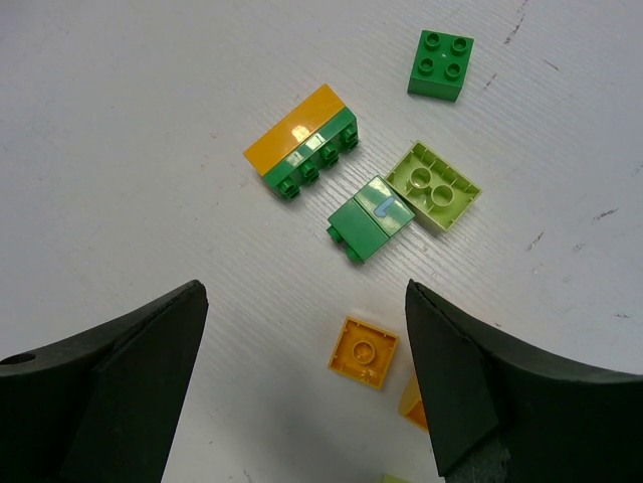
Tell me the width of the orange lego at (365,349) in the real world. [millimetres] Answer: Around 32 mm.
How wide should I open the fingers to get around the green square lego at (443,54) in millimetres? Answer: Around 31 mm.
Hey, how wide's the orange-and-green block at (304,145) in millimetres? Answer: Around 40 mm.
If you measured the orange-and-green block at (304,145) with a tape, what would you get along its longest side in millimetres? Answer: Around 63 mm.
